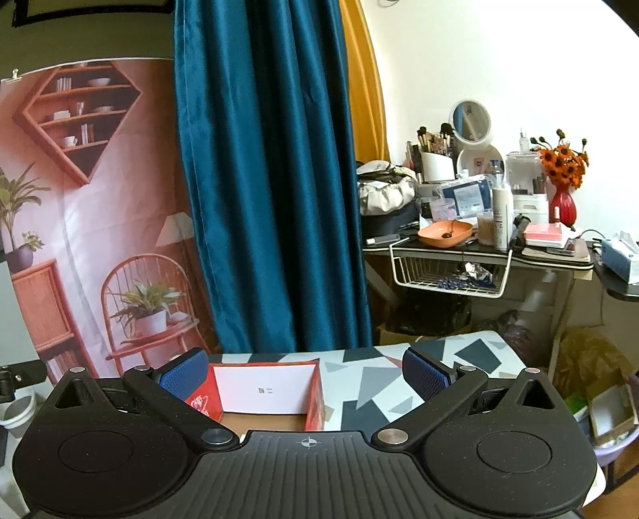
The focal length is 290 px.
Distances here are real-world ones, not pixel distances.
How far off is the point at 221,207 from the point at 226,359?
1.493 ft

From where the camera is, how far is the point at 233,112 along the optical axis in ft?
2.078

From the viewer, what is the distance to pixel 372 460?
0.163 ft

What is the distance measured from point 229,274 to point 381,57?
1.184 m

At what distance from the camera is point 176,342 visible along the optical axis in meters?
1.263

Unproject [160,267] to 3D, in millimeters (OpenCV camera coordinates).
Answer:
(-630, -50, 1190)

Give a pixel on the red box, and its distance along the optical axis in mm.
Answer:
[314,407], 455 mm

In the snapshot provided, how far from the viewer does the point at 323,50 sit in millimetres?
761

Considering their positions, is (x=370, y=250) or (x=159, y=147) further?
(x=159, y=147)

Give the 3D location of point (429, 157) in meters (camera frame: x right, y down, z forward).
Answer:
(0.480, -0.471, 1.022)

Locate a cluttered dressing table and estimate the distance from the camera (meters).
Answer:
[479, 248], 0.709 meters

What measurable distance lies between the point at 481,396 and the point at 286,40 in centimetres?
88.6

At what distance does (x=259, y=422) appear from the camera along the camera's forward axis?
575mm

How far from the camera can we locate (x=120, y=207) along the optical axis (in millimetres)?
1031

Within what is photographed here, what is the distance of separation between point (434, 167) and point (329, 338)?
75.8cm

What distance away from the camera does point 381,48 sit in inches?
41.28

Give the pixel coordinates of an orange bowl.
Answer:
(444, 232)

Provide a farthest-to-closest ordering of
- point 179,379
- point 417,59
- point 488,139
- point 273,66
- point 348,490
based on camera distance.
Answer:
point 417,59, point 488,139, point 273,66, point 179,379, point 348,490

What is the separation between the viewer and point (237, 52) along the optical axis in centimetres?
58.6

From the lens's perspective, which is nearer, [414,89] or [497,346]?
[497,346]
